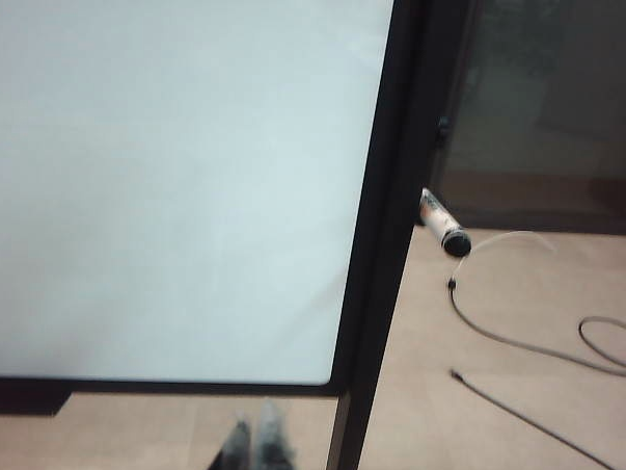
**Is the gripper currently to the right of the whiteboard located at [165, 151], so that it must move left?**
Yes.

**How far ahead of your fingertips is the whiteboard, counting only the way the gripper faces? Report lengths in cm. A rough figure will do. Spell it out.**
Twenty-one centimetres.

